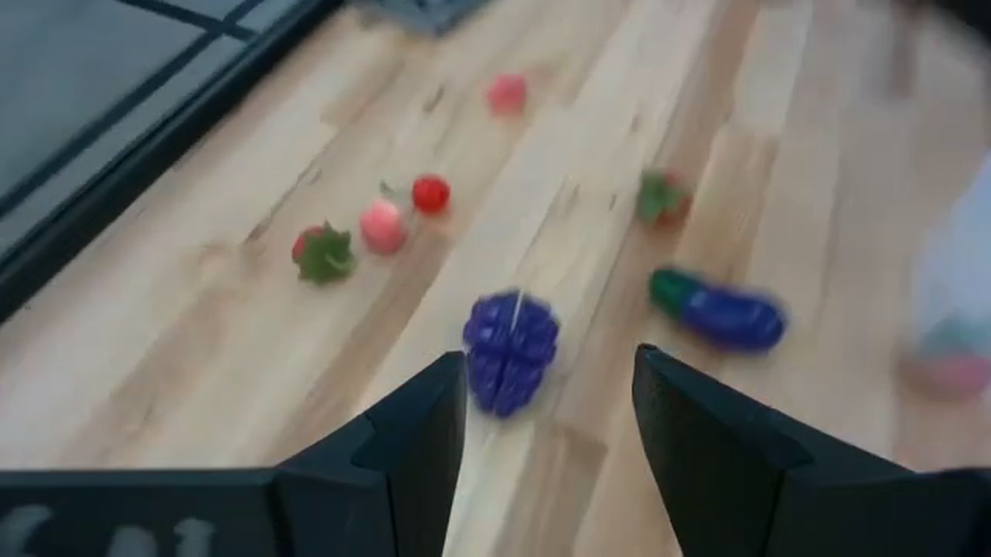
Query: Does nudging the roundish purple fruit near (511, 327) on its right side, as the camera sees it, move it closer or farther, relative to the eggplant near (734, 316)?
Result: farther
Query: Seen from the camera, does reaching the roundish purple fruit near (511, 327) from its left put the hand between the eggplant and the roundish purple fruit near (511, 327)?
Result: no
